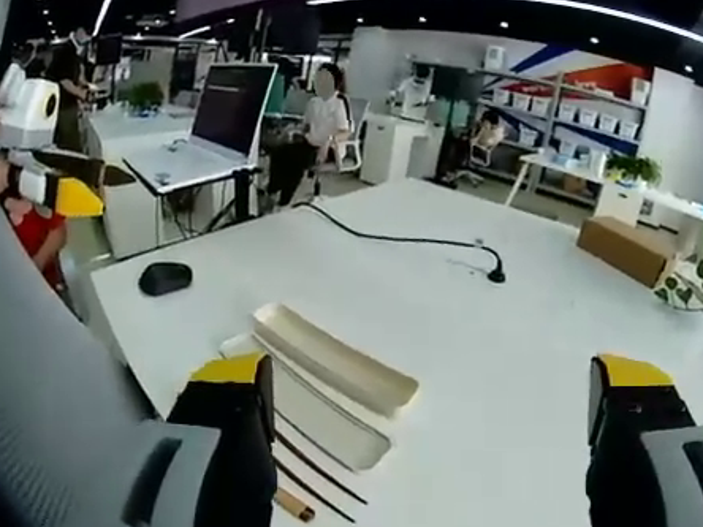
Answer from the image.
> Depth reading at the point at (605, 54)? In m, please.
3.67
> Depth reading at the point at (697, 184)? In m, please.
3.19
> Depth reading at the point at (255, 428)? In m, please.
0.09
